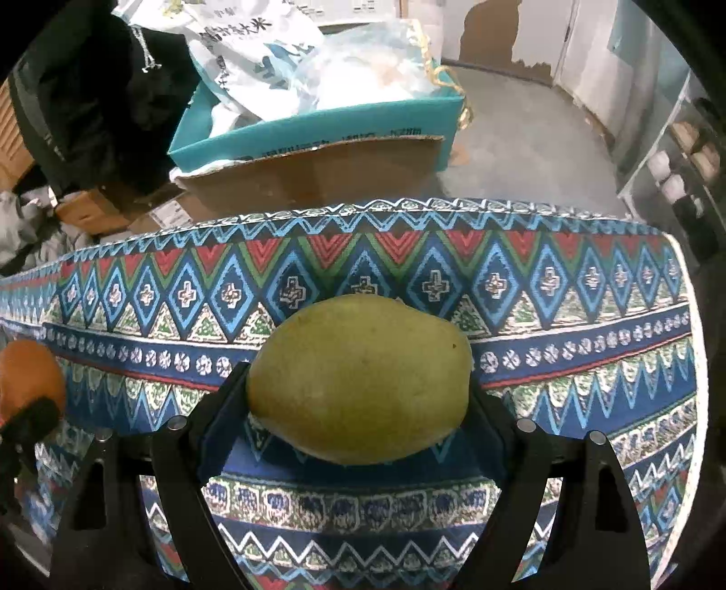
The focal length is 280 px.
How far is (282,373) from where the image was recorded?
8.9cm

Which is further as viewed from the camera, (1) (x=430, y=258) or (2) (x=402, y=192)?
(2) (x=402, y=192)

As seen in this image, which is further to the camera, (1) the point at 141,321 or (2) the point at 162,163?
(2) the point at 162,163

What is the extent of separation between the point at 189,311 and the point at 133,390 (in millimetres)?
73

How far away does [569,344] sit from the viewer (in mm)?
126

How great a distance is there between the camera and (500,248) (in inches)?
5.32

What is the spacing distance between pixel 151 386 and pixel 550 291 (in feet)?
0.816

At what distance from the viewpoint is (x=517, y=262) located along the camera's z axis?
134mm

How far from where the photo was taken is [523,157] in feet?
2.247

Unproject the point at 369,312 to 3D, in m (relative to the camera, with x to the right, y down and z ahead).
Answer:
(0.006, 0.006, 0.093)

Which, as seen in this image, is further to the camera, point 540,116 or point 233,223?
point 540,116

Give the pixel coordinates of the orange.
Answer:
(30, 377)

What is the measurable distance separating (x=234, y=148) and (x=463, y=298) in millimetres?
278

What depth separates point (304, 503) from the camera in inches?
4.57

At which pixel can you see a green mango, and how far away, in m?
(359,379), 0.081 m

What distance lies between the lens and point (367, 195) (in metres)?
0.371

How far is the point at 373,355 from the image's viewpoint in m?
0.084

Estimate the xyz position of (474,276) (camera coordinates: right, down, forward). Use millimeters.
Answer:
(64, -9, 136)

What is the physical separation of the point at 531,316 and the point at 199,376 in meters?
0.191
